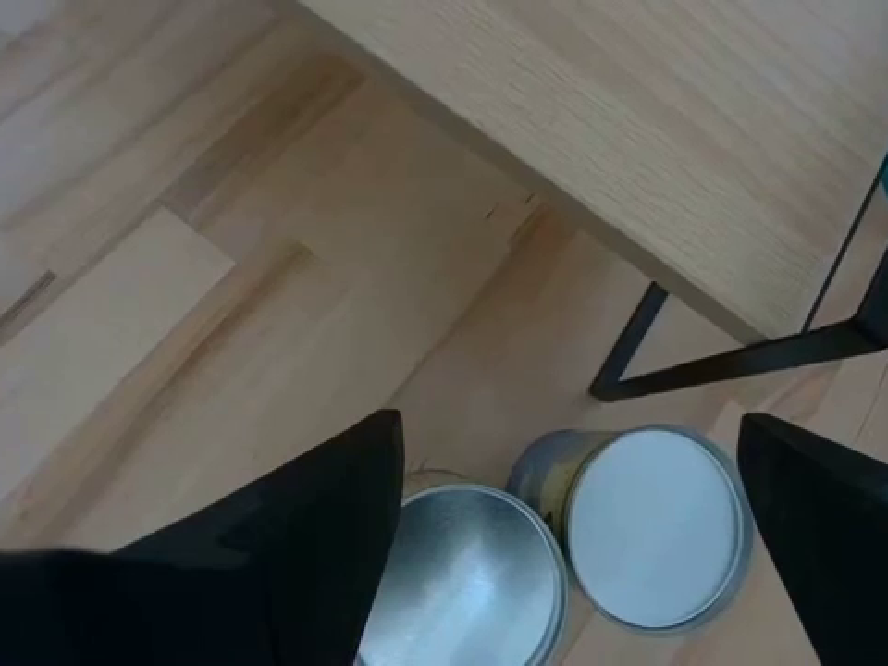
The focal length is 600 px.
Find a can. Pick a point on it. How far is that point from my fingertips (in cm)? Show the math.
Where the fingertips would meet: at (582, 443), depth: about 11.0 cm
Can: at (637, 496), depth: about 20.0 cm
Forward = object depth - fingertip depth = 20.0 - 11.0 = 9.0 cm
Right of the fingertips: about 2.7 cm
Down from the fingertips: about 3.4 cm
Total distance = sqrt(forward^2 + right^2 + down^2) = sqrt(9.0^2 + 2.7^2 + 3.4^2) = 10.0 cm
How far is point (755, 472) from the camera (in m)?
0.100
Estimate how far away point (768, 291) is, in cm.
16.7
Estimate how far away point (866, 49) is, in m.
0.192
